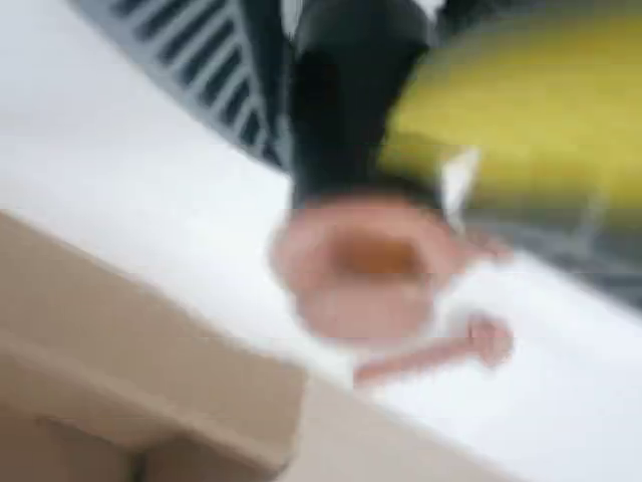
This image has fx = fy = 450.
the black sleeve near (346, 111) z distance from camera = 10.7 centimetres
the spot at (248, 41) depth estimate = 9.6 centimetres
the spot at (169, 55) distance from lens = 8.6 centimetres
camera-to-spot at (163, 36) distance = 8.4 centimetres
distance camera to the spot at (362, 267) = 9.0 centimetres
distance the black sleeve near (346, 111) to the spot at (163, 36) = 4.2 centimetres
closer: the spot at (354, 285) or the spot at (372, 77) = The spot at (354, 285)
